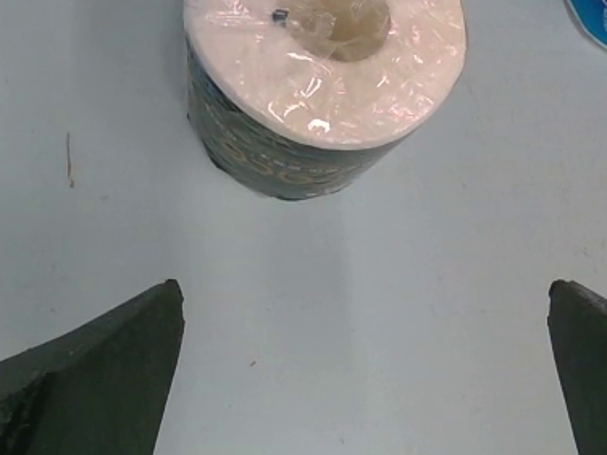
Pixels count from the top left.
Relative to my gripper, is the dark roll at <325, 37> on the left or the right?
Left
Ignoring left-right and up-down, how far ahead of the fingers along the approach axis is the dark roll at <325, 37>?
10.4 centimetres
